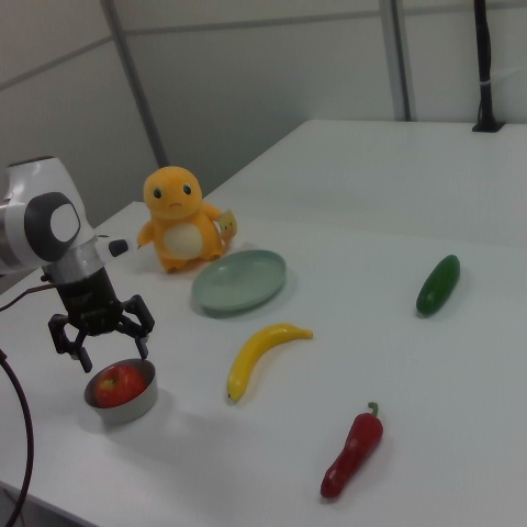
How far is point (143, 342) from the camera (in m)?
1.07
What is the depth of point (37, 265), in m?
0.88
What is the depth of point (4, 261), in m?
0.86
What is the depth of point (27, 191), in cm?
88.0
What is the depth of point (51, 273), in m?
0.97
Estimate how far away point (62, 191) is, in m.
0.93
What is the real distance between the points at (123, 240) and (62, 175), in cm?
13.9
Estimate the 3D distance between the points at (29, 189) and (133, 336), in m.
0.29
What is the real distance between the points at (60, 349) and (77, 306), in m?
0.10
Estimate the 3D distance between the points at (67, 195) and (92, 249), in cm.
8.9
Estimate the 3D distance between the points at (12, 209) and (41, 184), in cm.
6.1
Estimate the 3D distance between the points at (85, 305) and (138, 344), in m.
0.11
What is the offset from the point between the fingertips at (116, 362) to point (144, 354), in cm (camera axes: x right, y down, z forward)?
4.8, -1.6, -1.1
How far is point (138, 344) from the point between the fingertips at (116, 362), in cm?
5.8
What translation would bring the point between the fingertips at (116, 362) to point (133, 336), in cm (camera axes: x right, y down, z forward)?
3.6, -4.6, -3.0
